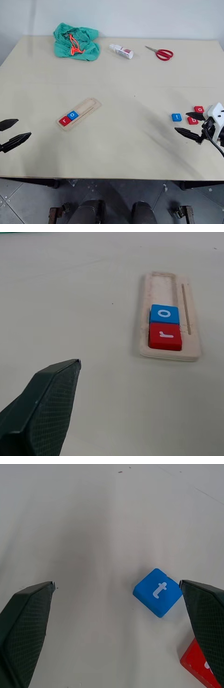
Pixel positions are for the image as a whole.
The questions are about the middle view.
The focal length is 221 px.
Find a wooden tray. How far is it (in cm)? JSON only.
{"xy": [193, 340], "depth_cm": 22.9}
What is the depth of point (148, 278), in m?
0.313
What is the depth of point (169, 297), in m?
0.282
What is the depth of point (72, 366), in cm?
9.2
